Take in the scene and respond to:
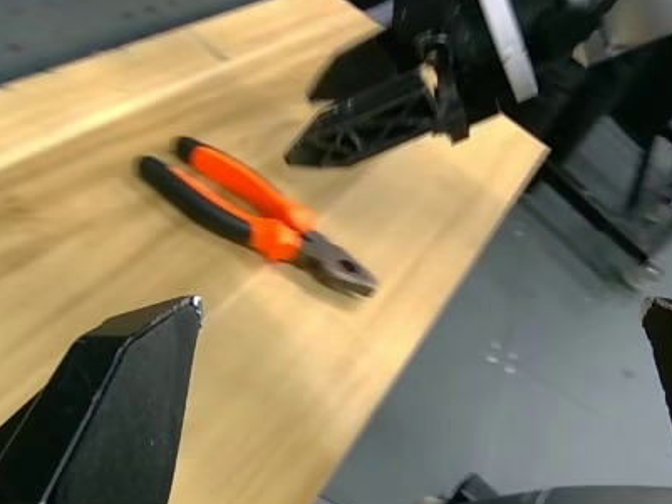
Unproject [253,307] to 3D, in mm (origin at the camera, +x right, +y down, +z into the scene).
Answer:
(-43, 29, 350)

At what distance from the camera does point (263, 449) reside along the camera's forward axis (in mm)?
295

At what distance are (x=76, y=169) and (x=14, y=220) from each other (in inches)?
2.03

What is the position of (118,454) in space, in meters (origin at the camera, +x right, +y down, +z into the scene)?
(-0.024, 0.023, 0.073)

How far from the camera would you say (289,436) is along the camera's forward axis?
0.305 meters

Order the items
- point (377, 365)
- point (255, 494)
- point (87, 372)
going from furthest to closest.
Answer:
point (377, 365), point (255, 494), point (87, 372)

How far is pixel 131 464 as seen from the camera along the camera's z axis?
0.252ft

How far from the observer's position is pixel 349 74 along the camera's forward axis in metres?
0.349

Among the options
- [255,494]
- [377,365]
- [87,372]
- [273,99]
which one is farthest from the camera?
[273,99]

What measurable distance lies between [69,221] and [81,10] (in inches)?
7.09

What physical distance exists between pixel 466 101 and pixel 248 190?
0.476ft

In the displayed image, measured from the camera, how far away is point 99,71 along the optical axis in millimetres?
439

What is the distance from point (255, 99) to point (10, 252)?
0.219 meters

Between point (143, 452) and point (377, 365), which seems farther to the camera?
point (377, 365)

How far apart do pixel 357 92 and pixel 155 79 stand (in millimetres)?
180

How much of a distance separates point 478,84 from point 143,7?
0.997 ft

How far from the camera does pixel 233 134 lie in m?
0.447

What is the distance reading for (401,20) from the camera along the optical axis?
0.310 metres

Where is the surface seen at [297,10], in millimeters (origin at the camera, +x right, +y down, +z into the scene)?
(-34, -217, 607)

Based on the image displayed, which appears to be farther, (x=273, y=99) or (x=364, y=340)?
(x=273, y=99)

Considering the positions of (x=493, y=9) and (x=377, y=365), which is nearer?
(x=493, y=9)

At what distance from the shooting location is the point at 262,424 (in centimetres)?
30.4

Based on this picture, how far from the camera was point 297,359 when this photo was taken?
33.7 centimetres
